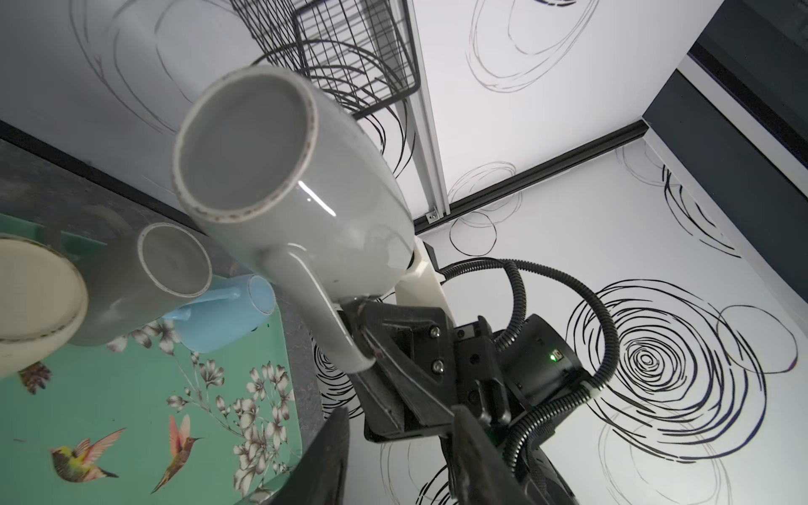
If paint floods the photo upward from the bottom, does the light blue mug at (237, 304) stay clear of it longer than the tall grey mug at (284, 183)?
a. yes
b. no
b

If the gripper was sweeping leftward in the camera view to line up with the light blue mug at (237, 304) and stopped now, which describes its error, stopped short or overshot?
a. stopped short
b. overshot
a

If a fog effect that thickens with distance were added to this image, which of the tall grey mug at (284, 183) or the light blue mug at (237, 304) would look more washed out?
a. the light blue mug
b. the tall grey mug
a

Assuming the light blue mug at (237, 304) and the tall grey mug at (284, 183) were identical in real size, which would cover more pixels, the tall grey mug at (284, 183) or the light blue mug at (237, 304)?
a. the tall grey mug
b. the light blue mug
a

